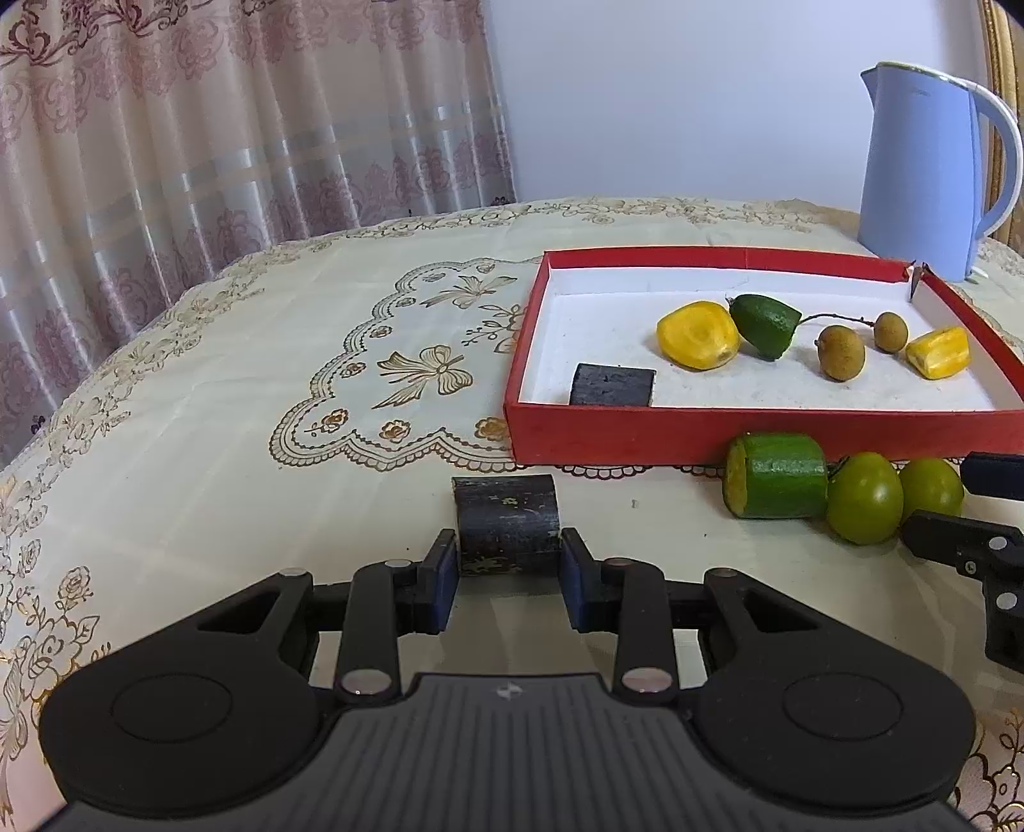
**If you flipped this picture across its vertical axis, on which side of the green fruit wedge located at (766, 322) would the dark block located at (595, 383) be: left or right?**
right

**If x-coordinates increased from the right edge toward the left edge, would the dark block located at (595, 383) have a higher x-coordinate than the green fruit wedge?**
yes

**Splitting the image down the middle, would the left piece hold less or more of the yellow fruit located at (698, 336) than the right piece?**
less

